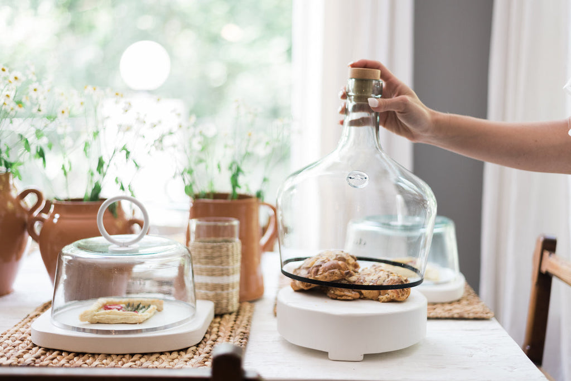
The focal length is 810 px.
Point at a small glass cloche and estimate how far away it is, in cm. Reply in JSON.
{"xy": [123, 283], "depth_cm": 127.2}
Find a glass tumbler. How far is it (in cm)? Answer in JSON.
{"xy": [216, 260], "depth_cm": 136.9}
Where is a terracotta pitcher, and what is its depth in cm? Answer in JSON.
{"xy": [73, 226], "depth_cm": 140.9}
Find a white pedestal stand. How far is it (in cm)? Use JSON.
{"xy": [124, 341], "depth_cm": 119.0}
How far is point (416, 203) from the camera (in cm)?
128.2
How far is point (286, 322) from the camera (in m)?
1.23
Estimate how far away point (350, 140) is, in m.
1.32
